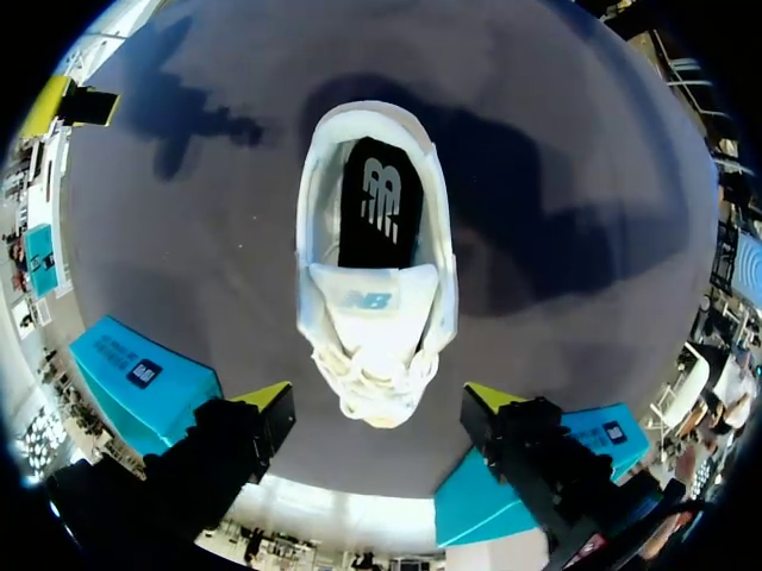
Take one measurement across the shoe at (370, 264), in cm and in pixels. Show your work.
Real span ≈ 8.7 cm
Edge pixels: (298, 266), (455, 263)
Span in the image = sqrt((455 - 298)^2 + (266 - 263)^2) = 157 px
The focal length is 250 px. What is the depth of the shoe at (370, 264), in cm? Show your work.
Distance = focal length * real span / span in the image = 250 * 8.7 / 157 = 13.9 cm
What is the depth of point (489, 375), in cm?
27.2
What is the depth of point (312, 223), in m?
0.139
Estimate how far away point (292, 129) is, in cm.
18.4
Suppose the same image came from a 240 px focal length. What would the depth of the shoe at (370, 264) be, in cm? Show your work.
Distance = focal length * real span / span in the image = 240 * 8.7 / 157 = 13.3 cm
